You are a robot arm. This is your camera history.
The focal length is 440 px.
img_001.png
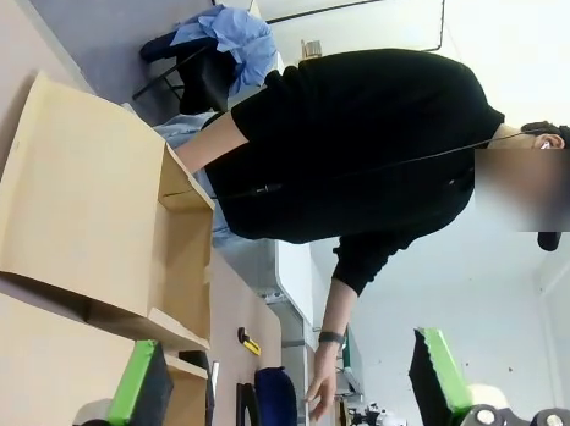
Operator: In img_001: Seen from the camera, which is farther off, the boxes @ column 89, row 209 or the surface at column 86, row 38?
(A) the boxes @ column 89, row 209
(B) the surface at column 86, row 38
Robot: B
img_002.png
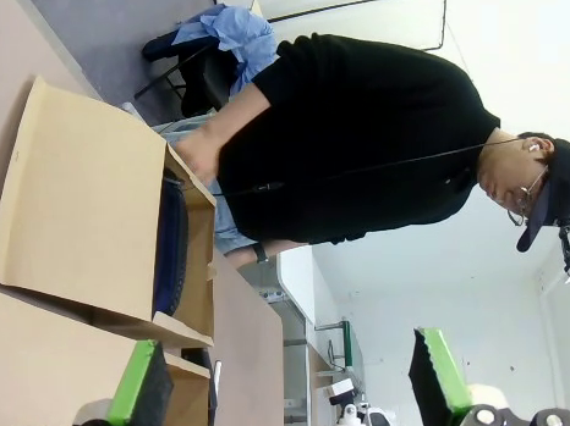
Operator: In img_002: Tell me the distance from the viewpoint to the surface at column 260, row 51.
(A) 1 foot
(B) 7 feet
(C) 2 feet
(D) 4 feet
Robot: B
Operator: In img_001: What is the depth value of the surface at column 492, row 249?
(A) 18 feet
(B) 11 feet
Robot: B
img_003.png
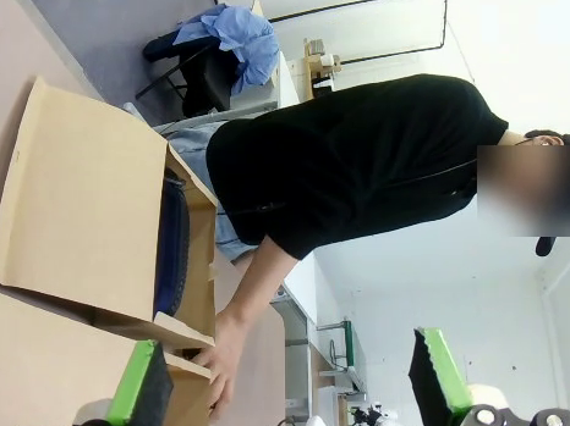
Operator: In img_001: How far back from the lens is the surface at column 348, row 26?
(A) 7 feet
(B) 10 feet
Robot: B
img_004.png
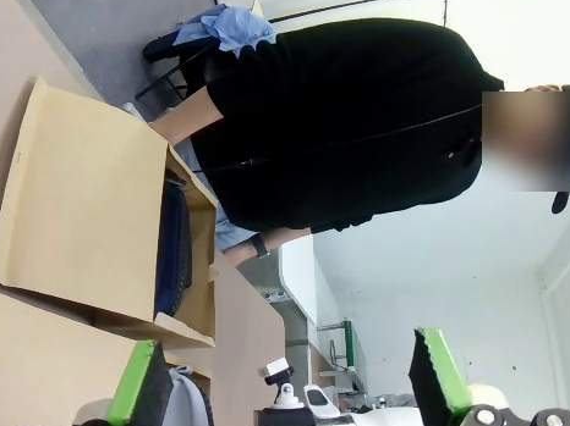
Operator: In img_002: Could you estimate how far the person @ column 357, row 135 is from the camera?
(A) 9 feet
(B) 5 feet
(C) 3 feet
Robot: C
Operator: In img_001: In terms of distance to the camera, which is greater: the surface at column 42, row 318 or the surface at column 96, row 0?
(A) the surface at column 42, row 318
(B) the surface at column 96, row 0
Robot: B
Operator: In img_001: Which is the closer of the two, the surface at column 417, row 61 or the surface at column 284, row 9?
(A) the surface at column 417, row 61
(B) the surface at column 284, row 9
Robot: A
